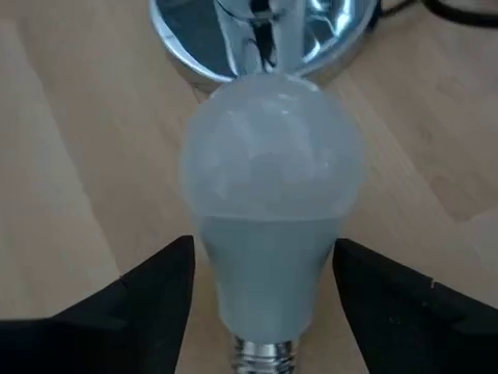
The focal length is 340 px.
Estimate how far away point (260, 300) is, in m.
0.10
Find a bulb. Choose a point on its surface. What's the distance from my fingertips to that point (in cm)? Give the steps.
Where the fingertips would meet: at (265, 246), depth: about 10.9 cm
Bulb: at (271, 156), depth: about 9.4 cm
Forward = object depth - fingertip depth = 9.4 - 10.9 = -1.5 cm
Right of the fingertips: about 0.0 cm
Down from the fingertips: about -2.7 cm
Straight-line distance = sqrt(forward^2 + right^2 + down^2) = sqrt((-1.5)^2 + 0.0^2 + (-2.7)^2) = 3.1 cm
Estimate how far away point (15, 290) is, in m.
0.15
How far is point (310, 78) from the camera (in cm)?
13.5
